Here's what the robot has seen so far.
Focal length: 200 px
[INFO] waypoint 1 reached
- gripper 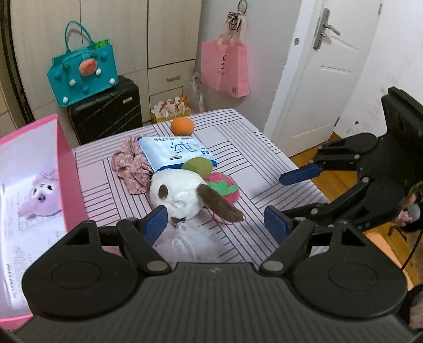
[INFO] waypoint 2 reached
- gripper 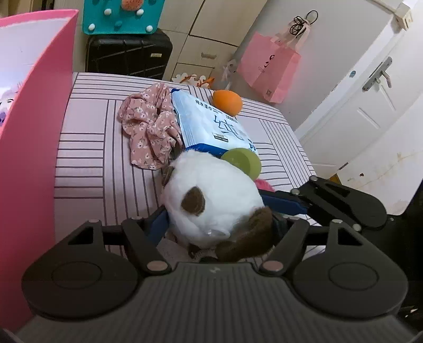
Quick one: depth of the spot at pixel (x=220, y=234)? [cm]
Approx. 11.9 centimetres
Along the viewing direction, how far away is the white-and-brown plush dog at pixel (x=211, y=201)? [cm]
Approx. 12.2 centimetres
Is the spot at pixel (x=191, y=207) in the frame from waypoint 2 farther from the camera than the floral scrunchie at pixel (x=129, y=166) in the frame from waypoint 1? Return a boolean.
False
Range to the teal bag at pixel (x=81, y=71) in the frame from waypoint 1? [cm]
Approx. 58.7 centimetres
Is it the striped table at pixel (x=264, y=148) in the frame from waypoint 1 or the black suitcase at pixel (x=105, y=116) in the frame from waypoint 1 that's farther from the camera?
The black suitcase
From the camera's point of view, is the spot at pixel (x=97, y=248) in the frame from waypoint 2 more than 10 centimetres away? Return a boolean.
False
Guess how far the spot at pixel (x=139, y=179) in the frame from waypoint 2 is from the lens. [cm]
Approx. 18.5 centimetres
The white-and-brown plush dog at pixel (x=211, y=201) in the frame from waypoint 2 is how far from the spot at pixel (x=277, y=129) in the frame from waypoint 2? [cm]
Approx. 28.8 centimetres
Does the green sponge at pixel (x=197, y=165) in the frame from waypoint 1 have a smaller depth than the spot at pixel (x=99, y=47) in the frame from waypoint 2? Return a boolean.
True
